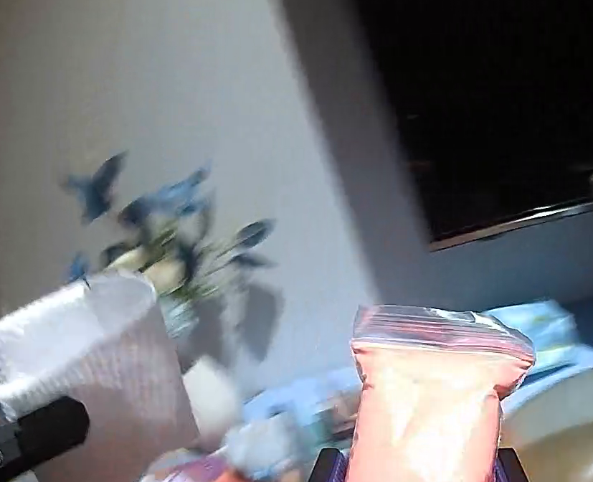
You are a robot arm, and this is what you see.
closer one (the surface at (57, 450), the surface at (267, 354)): the surface at (57, 450)
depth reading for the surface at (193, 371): 52.0 centimetres
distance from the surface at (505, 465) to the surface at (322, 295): 50.2 centimetres
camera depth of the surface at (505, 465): 8.9 centimetres
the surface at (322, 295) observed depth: 59.0 centimetres
